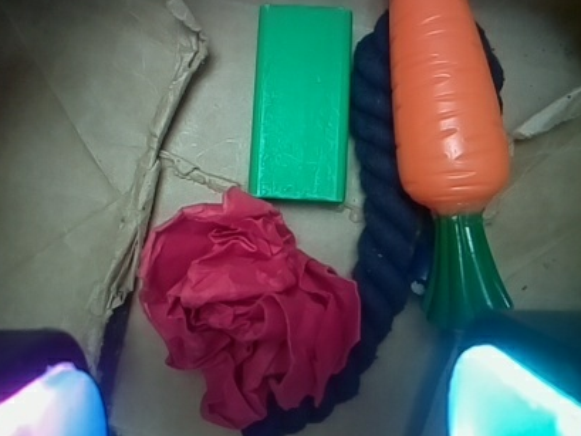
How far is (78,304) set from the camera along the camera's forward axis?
5.91 inches

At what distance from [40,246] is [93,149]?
3.8 cm

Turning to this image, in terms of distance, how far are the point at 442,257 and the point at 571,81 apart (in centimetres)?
8.2

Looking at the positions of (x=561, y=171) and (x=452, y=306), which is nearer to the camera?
(x=452, y=306)

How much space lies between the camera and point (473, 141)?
0.396ft

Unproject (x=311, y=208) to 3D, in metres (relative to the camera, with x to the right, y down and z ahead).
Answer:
(0.007, -0.003, 0.157)

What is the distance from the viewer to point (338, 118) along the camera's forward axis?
143mm

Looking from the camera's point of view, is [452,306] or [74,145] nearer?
[452,306]

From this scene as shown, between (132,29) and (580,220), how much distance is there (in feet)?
0.533

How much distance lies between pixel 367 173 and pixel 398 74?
0.107ft

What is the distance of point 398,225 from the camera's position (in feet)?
0.470

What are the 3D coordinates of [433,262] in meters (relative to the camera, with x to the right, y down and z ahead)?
(0.040, 0.012, 0.133)

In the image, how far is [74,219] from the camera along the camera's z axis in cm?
15.4

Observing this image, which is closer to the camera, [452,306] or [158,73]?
[452,306]

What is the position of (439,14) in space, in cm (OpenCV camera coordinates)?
(4.0, -5.4, 12.4)

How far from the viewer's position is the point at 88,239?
6.05 inches

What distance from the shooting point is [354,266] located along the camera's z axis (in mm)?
158

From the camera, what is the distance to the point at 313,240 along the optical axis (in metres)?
0.158

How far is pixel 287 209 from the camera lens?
157 mm

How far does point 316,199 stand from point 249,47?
57 mm

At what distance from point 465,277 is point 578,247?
2.43 inches
